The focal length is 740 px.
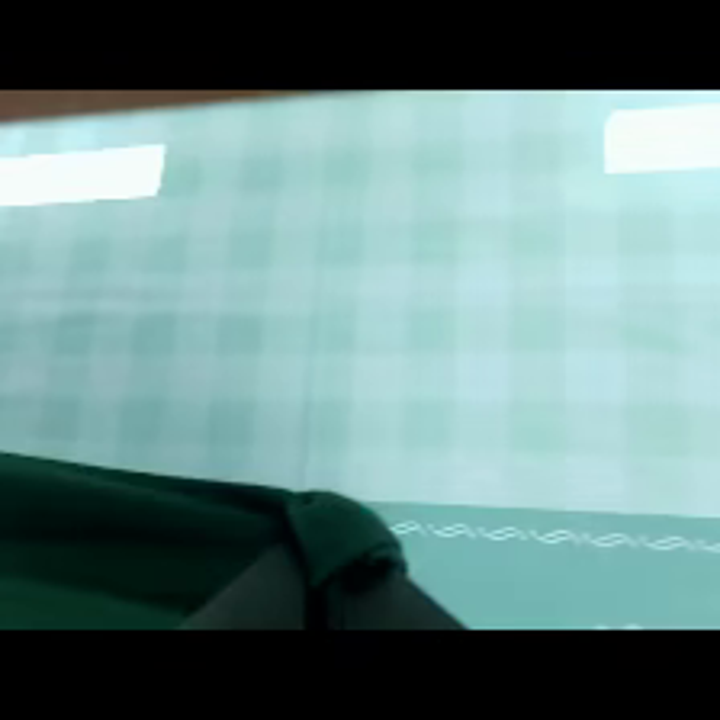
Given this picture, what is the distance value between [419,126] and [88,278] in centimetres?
31.8

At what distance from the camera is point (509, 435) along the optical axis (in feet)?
1.763

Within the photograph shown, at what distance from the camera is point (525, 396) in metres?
0.543

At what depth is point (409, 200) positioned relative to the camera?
23.84 inches

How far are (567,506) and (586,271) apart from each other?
0.178 m

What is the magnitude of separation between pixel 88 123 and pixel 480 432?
479 mm

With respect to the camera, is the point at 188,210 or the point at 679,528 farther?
the point at 188,210

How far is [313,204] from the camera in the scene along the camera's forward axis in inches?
24.62

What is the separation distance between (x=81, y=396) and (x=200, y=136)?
0.260 meters

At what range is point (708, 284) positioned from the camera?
530 millimetres

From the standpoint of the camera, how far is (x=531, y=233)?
57.4 cm

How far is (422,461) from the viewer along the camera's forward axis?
0.547m

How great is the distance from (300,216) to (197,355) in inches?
5.77

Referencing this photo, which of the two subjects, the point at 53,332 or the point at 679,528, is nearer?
the point at 679,528

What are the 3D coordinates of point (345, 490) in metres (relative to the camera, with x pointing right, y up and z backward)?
(0.025, -0.068, -0.555)

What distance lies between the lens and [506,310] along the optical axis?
56.6 cm

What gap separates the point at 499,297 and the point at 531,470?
0.138 meters

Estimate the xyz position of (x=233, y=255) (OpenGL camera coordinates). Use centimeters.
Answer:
(-6.8, 12.4, -63.3)

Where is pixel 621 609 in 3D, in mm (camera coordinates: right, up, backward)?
(203, -137, -485)

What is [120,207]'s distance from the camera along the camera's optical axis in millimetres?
675
